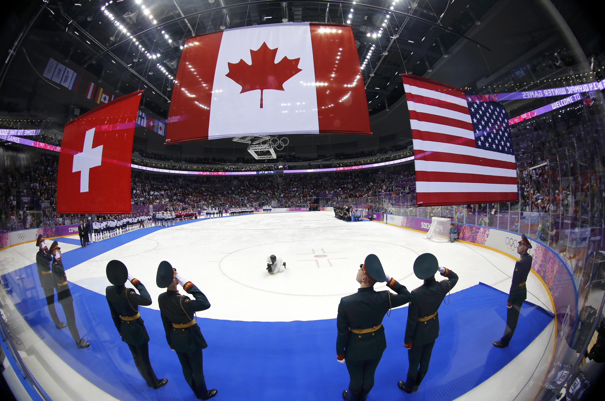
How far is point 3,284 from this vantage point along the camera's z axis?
7.79ft

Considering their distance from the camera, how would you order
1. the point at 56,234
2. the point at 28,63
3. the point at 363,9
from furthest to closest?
the point at 363,9 → the point at 56,234 → the point at 28,63

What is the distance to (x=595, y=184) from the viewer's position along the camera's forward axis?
5.61 ft

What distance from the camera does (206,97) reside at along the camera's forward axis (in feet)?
7.47

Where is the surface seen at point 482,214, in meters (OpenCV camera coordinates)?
(7.42, 0.57, 8.44)

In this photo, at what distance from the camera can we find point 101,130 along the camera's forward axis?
8.17 feet

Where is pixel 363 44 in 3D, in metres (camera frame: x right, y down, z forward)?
(4.02, -10.29, 13.48)

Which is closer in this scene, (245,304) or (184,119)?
(184,119)

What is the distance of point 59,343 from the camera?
294cm

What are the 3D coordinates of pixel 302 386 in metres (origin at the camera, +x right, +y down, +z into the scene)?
(0.00, 2.06, 2.26)

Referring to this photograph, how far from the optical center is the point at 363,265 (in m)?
1.98

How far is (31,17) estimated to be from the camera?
1.83 metres

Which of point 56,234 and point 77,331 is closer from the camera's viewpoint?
point 77,331

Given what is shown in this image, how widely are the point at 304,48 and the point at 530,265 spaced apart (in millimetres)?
4095

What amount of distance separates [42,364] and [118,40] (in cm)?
786

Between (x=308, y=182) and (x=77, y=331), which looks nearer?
(x=77, y=331)

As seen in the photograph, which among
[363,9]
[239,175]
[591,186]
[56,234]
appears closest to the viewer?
[591,186]

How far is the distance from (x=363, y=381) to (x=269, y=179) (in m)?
50.0

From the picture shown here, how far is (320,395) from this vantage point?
213 centimetres

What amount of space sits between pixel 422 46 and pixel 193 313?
639 inches

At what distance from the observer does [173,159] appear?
39.0 m

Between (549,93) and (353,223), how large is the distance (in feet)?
56.2

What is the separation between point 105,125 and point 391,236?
41.6 ft
